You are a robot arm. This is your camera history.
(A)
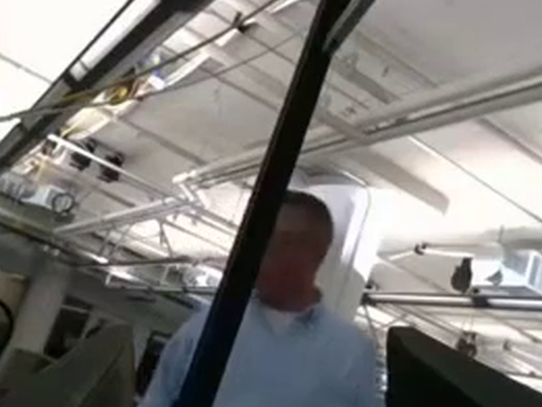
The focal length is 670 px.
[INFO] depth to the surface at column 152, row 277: 3.33 metres
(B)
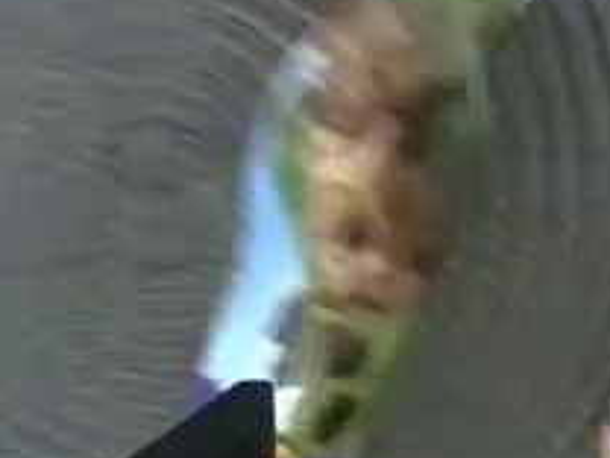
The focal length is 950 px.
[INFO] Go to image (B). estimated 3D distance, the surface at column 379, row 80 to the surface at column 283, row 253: 0.03 metres
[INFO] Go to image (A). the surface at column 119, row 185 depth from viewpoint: 3.18 metres
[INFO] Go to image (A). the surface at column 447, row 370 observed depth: 0.09 metres
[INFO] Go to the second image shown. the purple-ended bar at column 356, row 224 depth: 0.13 metres
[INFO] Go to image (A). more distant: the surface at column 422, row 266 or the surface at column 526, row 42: the surface at column 422, row 266
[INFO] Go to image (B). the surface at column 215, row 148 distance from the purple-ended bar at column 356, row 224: 0.03 metres
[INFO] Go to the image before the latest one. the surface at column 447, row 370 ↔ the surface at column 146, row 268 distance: 3.32 metres
